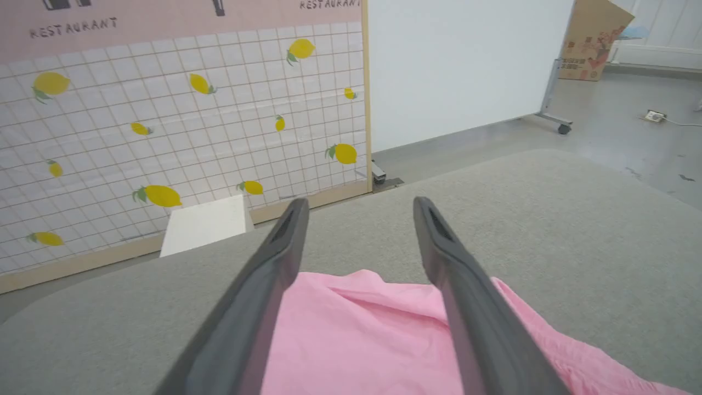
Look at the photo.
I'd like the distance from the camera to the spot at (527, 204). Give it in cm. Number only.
42.9
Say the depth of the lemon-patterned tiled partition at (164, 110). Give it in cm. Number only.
68.3
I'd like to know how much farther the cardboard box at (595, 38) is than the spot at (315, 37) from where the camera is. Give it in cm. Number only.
143.0
